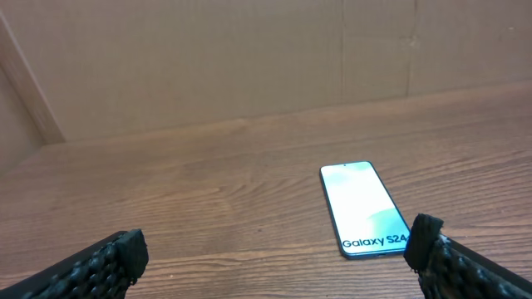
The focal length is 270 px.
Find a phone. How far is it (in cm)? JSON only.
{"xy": [371, 229], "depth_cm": 28.8}
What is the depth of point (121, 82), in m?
0.571
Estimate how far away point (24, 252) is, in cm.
34.2
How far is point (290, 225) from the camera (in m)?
0.320
